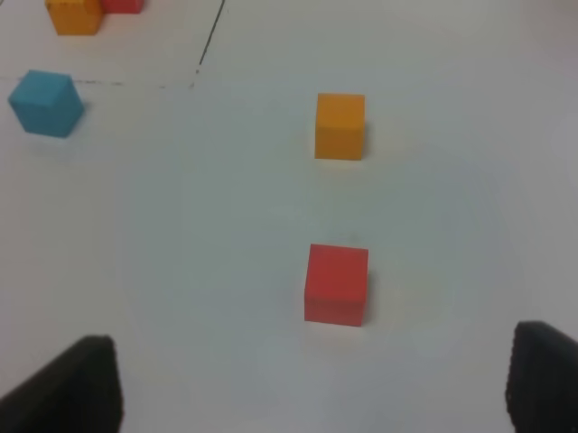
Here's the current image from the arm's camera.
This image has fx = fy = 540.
Side to side, the width of the orange cube located at (340, 125) is about 36 millimetres.
A ruler laid along the orange cube located at (340, 125) would read about 50 millimetres.
A grasp on the red cube located at (336, 284) requires a jaw opening of about 37 millimetres.
Measured from the camera, the closer of the red cube located at (336, 284) and the orange cube located at (340, 125) is the red cube.
